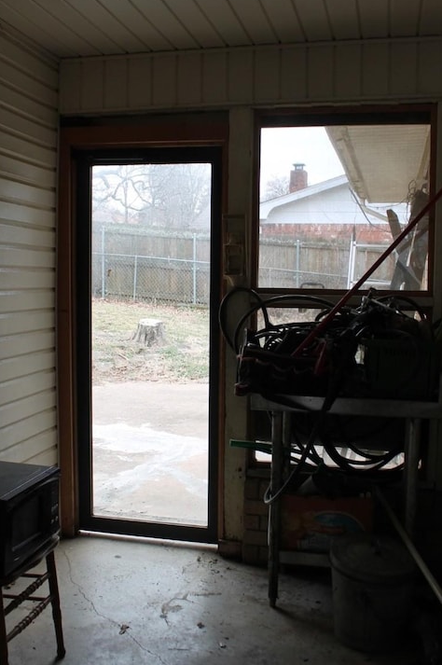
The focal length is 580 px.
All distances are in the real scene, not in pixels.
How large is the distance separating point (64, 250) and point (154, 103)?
1030 millimetres

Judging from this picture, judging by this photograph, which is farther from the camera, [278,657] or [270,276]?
[270,276]

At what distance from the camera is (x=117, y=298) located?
361 centimetres

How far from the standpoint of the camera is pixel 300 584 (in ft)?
10.5

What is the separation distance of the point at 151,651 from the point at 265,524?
987 millimetres

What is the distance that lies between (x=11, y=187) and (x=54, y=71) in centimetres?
88

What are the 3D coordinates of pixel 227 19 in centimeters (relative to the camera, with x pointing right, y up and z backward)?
(4, 158, -286)

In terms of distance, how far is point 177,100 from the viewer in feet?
10.9

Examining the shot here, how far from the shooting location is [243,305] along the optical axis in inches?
131

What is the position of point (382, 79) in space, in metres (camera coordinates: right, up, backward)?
(0.87, 1.36, -3.09)

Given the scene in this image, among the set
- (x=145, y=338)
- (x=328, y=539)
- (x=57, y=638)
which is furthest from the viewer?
(x=145, y=338)

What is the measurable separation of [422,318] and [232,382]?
1112 millimetres

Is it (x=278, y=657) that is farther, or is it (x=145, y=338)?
(x=145, y=338)

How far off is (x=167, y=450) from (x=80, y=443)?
55 cm

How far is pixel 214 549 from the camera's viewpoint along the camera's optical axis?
353 centimetres

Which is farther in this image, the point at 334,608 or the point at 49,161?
the point at 49,161

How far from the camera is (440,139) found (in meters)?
3.04

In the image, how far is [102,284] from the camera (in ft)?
11.8

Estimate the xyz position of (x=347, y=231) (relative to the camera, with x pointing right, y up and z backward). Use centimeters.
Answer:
(71, 57, -325)

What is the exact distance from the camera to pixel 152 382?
3.62 metres

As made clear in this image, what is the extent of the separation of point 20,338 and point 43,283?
1.28 ft

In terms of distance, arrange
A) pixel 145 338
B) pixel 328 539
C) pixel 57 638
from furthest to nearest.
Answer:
1. pixel 145 338
2. pixel 328 539
3. pixel 57 638

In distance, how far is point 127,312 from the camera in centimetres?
361
